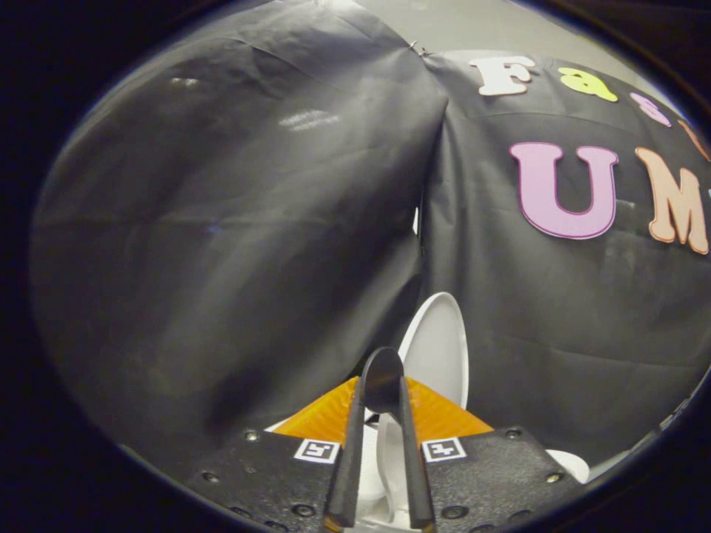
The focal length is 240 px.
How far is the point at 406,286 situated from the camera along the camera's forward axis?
1.494 ft

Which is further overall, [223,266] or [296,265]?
[296,265]

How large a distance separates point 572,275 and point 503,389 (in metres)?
0.36

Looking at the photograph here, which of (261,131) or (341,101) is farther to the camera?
(341,101)

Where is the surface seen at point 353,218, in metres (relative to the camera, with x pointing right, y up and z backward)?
(-0.004, 0.086, -0.368)

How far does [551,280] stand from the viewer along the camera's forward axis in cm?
38.6

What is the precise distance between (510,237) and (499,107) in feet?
1.61

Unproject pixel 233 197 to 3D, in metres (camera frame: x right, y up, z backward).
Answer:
(-0.149, 0.094, -0.247)

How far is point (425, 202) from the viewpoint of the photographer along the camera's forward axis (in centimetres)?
54.7

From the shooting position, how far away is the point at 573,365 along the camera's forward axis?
320 millimetres

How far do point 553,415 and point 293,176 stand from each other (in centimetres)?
82.3

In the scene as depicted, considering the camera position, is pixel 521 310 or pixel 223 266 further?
pixel 521 310

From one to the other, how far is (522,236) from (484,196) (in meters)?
0.15

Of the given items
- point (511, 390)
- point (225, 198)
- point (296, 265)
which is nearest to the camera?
point (225, 198)

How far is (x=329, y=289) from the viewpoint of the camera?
13.38 inches

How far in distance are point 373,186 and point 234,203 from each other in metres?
0.24

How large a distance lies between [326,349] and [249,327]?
12.0cm

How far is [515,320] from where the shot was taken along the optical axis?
0.43 meters

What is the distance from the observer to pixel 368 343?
14.57 inches

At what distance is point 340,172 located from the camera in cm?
34.2

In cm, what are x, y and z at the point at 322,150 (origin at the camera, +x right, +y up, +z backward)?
(-5.7, 20.1, -32.0)

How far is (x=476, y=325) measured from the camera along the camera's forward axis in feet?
1.60

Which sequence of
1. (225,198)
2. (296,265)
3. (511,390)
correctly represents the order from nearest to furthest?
(225,198) < (296,265) < (511,390)
